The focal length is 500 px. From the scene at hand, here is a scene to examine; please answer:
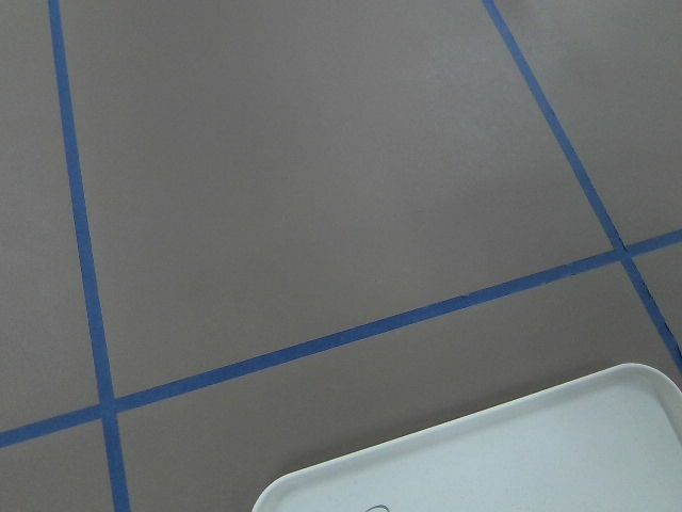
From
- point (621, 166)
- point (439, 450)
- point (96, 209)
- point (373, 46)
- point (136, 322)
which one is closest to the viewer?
point (439, 450)

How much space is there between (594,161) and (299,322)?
11.11 inches

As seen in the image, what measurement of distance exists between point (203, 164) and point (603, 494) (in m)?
0.380

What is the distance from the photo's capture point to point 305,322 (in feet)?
1.196

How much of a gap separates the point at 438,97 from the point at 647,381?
0.914 ft

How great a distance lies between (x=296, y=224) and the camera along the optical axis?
1.285 ft

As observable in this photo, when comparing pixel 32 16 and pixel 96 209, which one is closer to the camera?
pixel 96 209

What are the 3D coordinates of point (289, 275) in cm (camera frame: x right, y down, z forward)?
(-4.0, 1.3, 37.7)

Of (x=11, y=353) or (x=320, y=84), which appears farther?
(x=320, y=84)

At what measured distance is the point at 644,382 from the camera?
0.353 meters

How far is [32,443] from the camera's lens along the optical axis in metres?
0.330

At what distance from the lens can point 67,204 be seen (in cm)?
39.1

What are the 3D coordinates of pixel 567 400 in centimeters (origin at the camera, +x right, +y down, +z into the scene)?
(16.0, 10.0, 35.0)

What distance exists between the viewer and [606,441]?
1.120ft

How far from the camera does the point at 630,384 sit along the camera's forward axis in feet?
1.161

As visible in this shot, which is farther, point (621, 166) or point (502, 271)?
point (621, 166)

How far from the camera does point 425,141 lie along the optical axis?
42.2cm

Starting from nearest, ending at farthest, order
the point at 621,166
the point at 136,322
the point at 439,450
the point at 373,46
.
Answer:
the point at 439,450 → the point at 136,322 → the point at 621,166 → the point at 373,46

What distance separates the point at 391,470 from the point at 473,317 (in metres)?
0.124

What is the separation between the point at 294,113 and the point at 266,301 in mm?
168

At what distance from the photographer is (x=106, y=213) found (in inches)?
15.32

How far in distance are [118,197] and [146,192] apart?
2.2 cm

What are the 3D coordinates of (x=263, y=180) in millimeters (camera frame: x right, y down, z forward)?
(-63, -64, 404)
